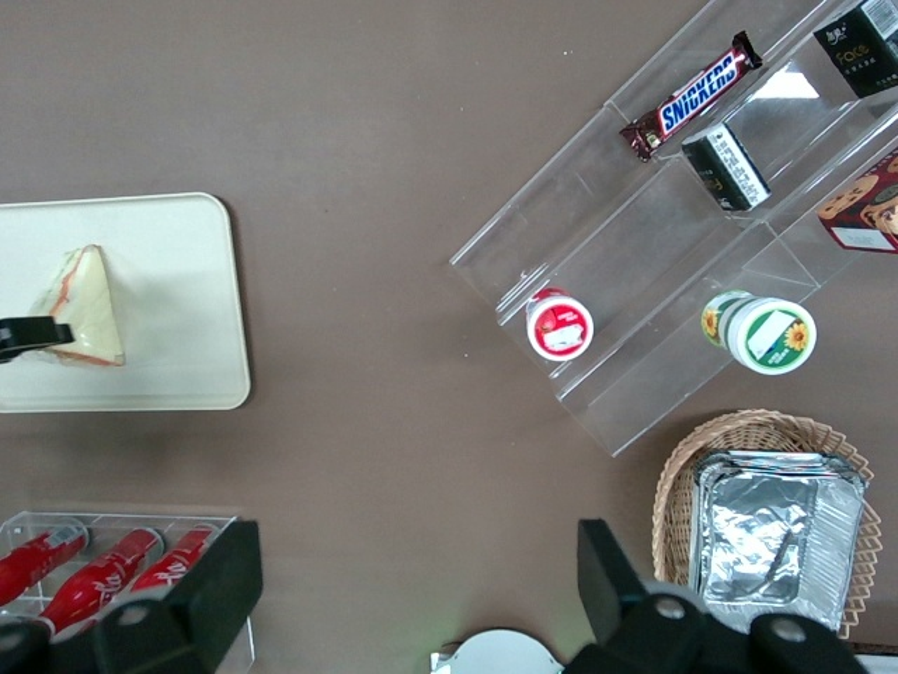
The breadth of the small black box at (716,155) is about 3.8 cm.
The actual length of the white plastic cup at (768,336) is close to 8.0 cm.
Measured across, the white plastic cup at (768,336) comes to 4.6 cm.
